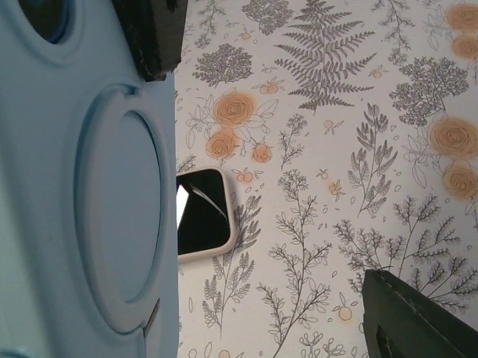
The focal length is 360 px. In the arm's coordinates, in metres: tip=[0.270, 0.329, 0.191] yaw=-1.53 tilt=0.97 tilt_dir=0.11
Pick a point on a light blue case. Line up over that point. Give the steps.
Light blue case: at (44, 124)
Where the gripper would land: (281, 344)
Gap right in the image ≈ -0.022 m
Gap up in the image ≈ 0.012 m
Image right, in the arm's axes = (cos(yaw), sin(yaw)) = (cos(-1.53), sin(-1.53)) = (0.041, -0.999)
Image up, in the arm's axes = (-sin(yaw), cos(yaw)) = (0.999, 0.041)
Move = gap right × image right + gap up × image up = -0.022 × (0.041, -0.999) + 0.012 × (0.999, 0.041) = (0.011, 0.022) m
Target = tip + move = (0.270, 0.329) + (0.011, 0.022) = (0.281, 0.351) m
Length of the move = √(0.011² + 0.022²) = 0.025 m
Lined up before the move (within 0.02 m)? 0.025 ≥ 0.02, so no
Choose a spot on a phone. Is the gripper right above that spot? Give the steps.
Phone: at (203, 208)
Where the gripper would land: (281, 344)
Gap right in the image ≈ -0.058 m
Gap up in the image ≈ 0.097 m
Image right, in the arm's axes = (cos(yaw), sin(yaw)) = (cos(-1.53), sin(-1.53)) = (0.041, -0.999)
Image up, in the arm's axes = (-sin(yaw), cos(yaw)) = (0.999, 0.041)
Move = gap right × image right + gap up × image up = -0.058 × (0.041, -0.999) + 0.097 × (0.999, 0.041) = (0.095, 0.062) m
Target = tip + move = (0.270, 0.329) + (0.095, 0.062) = (0.365, 0.391) m
Length of the move = √(0.095² + 0.062²) = 0.113 m
Lined up (within 0.02 m)? 0.113 ≥ 0.02, so no
